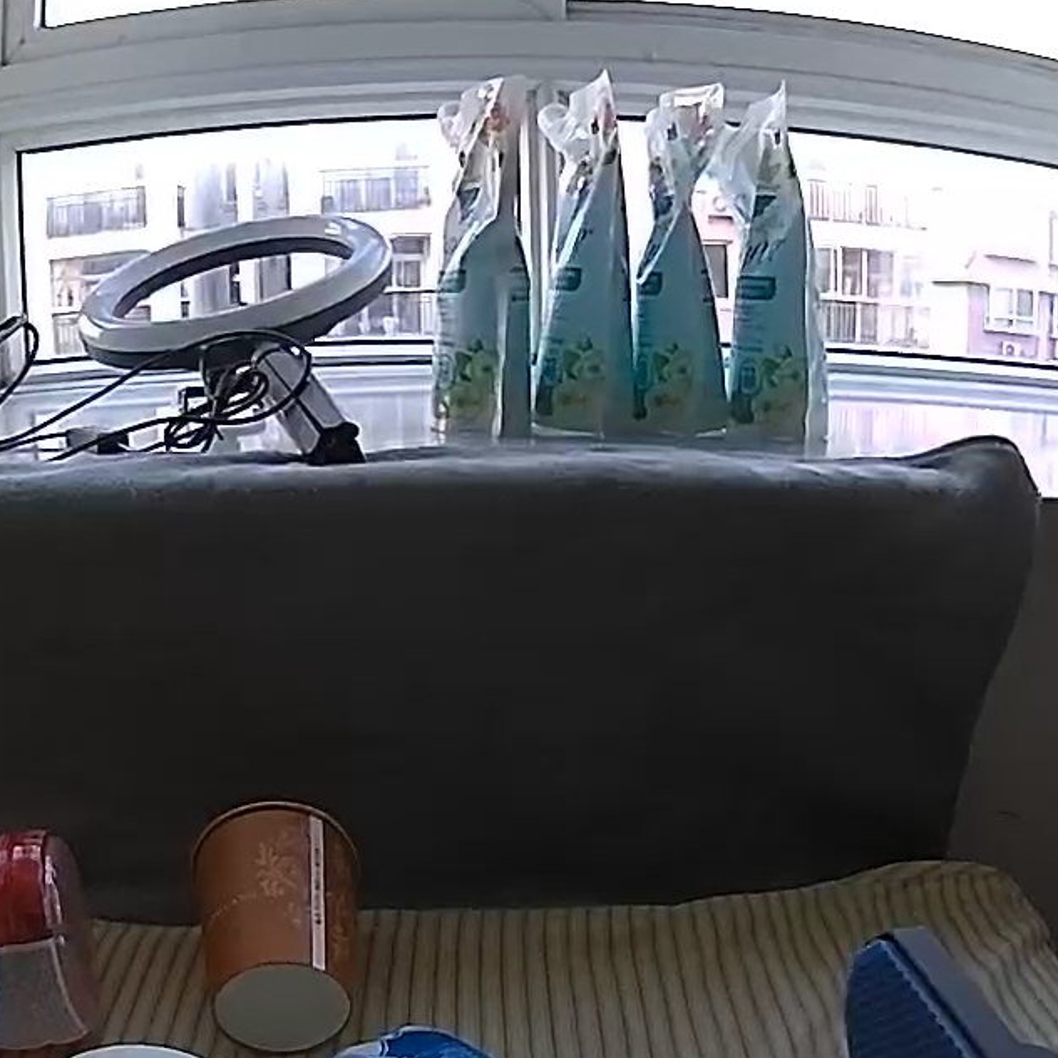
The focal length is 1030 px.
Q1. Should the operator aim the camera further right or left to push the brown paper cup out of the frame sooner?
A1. Right.

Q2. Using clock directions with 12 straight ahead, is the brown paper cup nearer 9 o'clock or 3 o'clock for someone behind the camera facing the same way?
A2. 9 o'clock.

